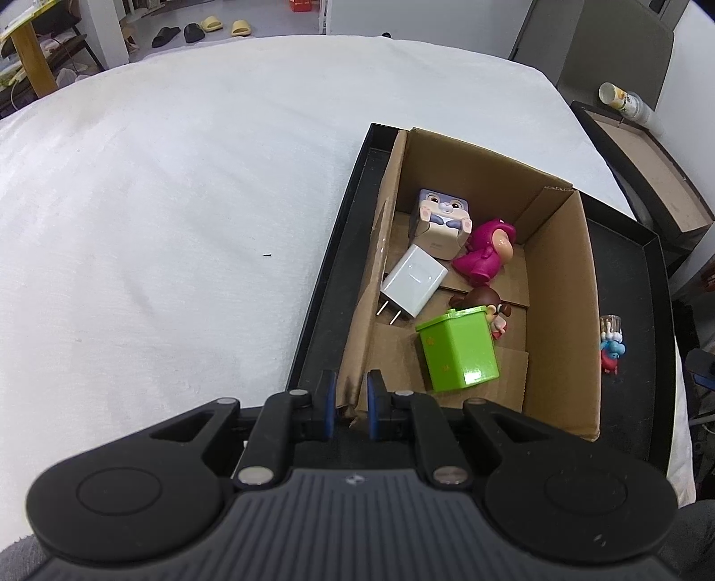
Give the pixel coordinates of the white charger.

(x=413, y=281)

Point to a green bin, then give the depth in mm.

(x=460, y=351), 200 mm

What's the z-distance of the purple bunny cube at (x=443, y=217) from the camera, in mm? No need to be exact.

Roughly 248 mm.

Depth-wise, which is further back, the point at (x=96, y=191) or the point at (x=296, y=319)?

The point at (x=96, y=191).

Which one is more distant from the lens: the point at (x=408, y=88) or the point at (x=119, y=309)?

The point at (x=408, y=88).

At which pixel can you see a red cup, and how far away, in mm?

No red cup in view, so I can't say.

